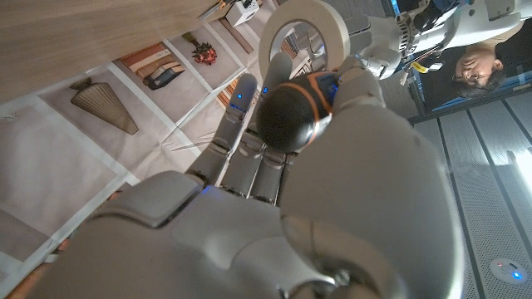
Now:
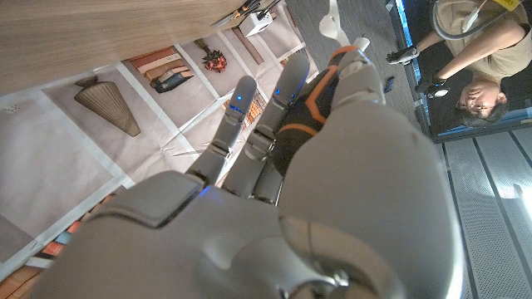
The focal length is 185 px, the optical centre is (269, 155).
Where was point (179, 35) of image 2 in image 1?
[167, 30]
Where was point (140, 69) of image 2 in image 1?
[131, 67]
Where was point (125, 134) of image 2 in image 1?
[124, 132]
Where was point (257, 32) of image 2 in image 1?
[244, 21]
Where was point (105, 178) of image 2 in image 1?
[110, 176]
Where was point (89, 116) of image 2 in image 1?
[87, 118]
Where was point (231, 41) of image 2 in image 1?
[219, 33]
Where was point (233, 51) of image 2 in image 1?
[222, 42]
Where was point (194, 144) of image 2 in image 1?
[192, 137]
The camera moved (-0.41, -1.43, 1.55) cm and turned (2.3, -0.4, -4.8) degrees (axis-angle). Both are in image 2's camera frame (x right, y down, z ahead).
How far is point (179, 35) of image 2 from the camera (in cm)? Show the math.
In image 1: (167, 30)
Lens distortion: small, but non-square pixels can throw off triangulation
Depth: about 50.4 cm
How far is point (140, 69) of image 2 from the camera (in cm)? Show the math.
In image 1: (131, 67)
Lens distortion: small, but non-square pixels can throw off triangulation
Depth: about 45.4 cm
